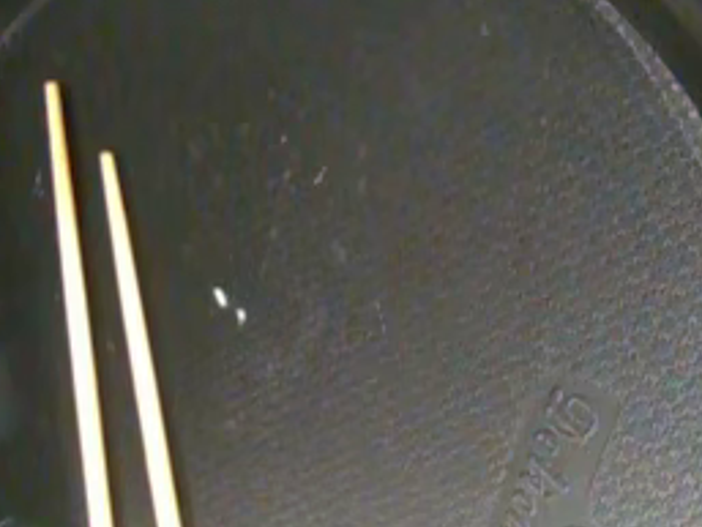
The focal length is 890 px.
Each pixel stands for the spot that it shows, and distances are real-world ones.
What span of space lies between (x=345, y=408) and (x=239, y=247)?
6.8cm

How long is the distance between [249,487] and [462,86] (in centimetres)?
15.5

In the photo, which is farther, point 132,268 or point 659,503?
point 132,268

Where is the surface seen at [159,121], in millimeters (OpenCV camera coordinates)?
(-69, -50, 324)

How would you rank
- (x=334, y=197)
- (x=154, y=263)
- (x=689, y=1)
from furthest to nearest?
(x=154, y=263)
(x=334, y=197)
(x=689, y=1)

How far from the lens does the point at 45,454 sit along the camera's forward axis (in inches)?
13.43

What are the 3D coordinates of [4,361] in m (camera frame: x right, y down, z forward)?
(-0.137, 0.039, 0.348)

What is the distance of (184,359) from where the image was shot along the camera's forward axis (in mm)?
320

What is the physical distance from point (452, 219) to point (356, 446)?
0.082 m

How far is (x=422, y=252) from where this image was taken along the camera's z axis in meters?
0.289

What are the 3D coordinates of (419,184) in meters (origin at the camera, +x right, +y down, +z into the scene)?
(0.022, -0.025, 0.290)

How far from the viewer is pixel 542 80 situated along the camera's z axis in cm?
27.6

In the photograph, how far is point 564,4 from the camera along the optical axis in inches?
10.79

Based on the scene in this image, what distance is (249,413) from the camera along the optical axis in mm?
310

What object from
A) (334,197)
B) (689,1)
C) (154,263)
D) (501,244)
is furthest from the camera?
(154,263)

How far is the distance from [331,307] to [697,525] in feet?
0.439

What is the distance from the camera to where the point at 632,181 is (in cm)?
26.6

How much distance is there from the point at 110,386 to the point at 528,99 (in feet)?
0.595

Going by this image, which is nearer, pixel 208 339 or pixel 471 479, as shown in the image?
pixel 471 479

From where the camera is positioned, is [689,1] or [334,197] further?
[334,197]

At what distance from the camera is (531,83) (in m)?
0.277

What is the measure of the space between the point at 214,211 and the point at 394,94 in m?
0.076

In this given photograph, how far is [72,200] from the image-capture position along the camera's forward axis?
1.103 ft
